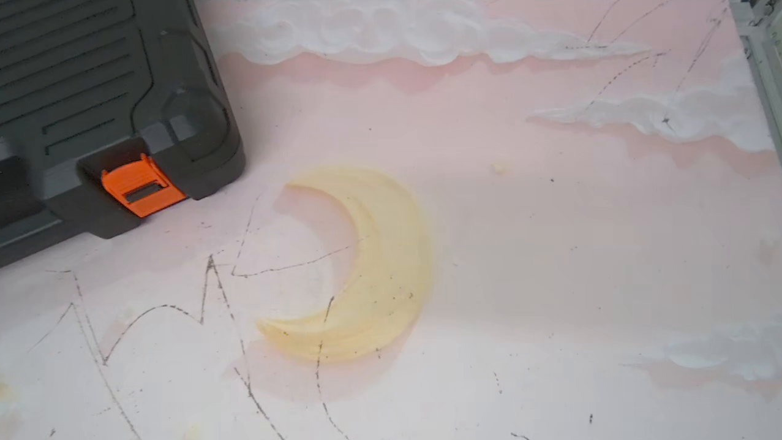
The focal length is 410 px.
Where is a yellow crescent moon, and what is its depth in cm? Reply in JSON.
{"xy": [370, 261], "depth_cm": 31.5}
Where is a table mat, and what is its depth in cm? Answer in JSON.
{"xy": [572, 274], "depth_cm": 30.3}
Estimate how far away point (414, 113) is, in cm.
36.2
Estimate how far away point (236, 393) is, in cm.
28.6
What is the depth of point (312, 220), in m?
0.330
